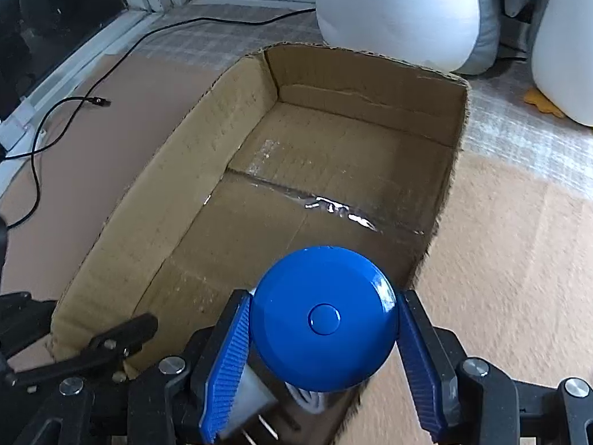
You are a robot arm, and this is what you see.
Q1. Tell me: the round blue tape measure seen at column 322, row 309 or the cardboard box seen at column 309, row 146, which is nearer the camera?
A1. the round blue tape measure

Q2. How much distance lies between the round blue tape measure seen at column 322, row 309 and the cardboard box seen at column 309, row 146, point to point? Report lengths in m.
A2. 0.181 m

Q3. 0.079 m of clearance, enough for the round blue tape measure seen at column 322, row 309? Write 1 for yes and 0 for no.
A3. 1

